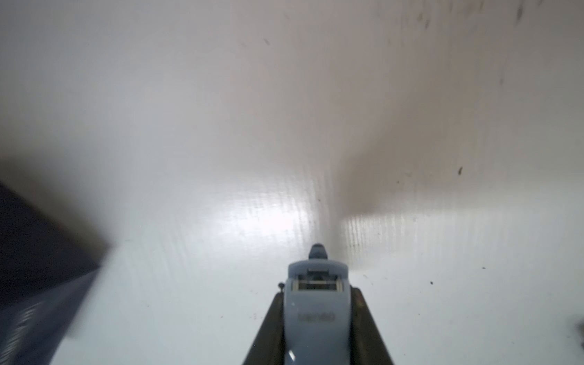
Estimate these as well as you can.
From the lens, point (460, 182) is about 4.6 in away.
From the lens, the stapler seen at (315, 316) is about 2.7 in away.
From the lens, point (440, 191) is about 4.7 in away.
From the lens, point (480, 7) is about 3.6 in away.
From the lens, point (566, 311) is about 5.0 in away.
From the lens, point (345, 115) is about 4.6 in away.
